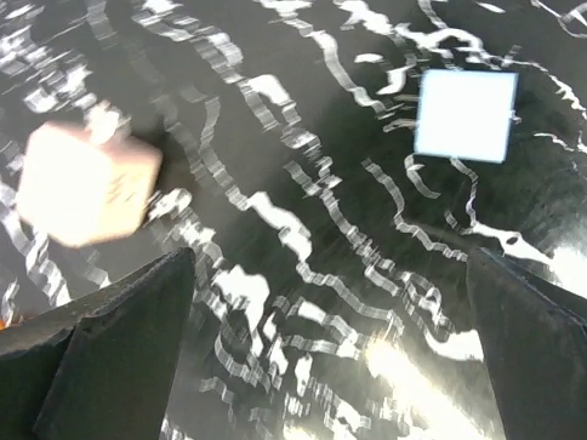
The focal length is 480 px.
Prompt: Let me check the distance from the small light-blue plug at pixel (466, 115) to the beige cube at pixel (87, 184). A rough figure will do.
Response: 0.22 metres

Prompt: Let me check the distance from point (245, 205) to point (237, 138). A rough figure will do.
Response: 0.04 metres

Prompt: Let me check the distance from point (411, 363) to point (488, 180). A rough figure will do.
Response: 0.11 metres

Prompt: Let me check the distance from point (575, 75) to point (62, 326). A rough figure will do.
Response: 0.24 metres

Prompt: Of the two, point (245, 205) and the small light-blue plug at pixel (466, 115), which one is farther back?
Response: point (245, 205)

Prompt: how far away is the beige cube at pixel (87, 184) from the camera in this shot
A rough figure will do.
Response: 0.29 metres

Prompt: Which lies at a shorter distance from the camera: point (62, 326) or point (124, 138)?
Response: point (62, 326)

